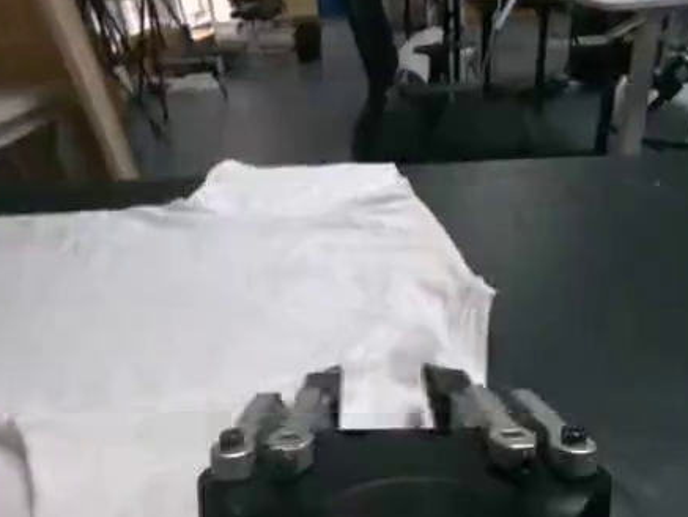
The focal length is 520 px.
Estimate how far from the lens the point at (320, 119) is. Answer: Roughly 353.1 centimeters from the viewpoint.
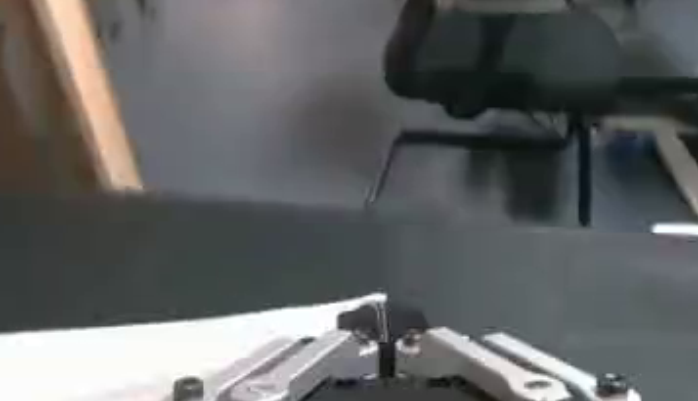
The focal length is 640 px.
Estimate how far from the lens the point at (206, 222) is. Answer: Roughly 45.8 centimeters from the viewpoint.
